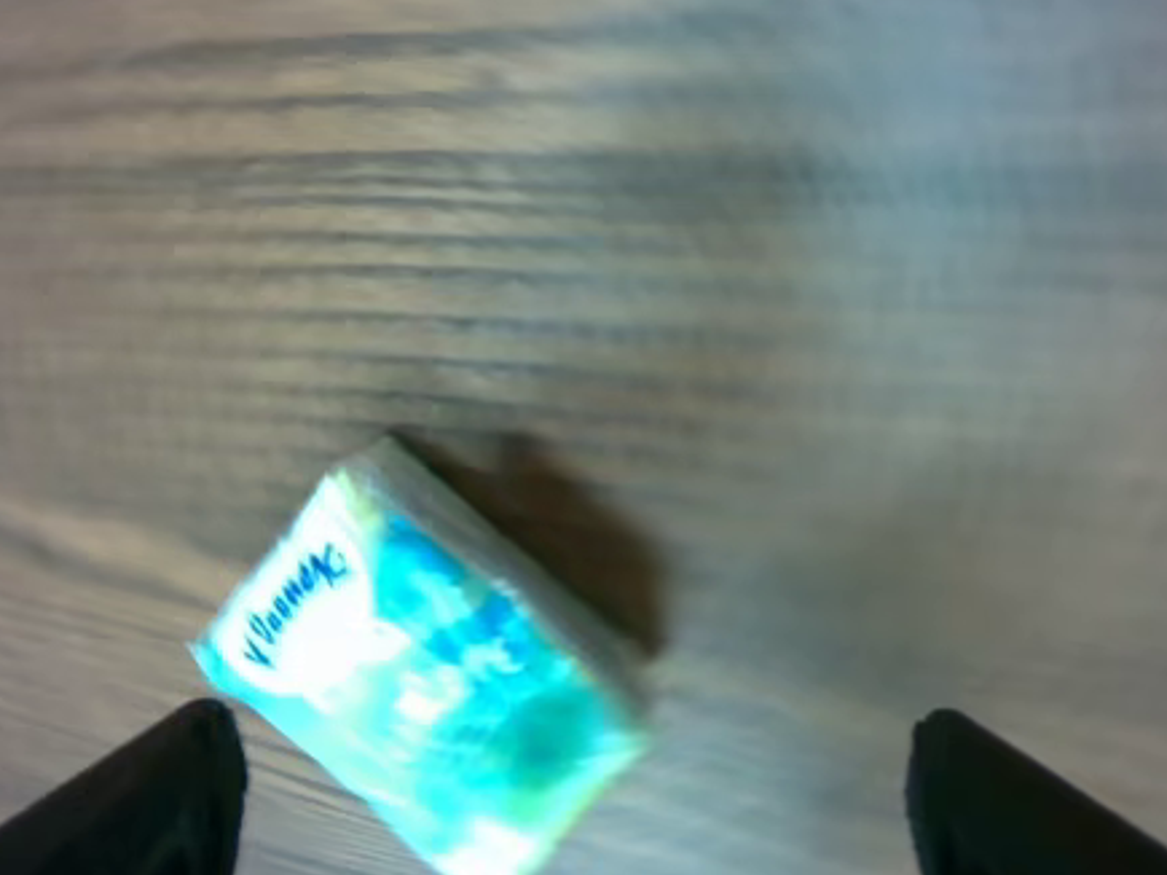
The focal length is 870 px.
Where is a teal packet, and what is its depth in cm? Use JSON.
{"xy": [403, 645], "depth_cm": 15.0}
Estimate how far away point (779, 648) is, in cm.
17.2
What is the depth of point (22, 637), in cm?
19.9
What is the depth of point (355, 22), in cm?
15.9
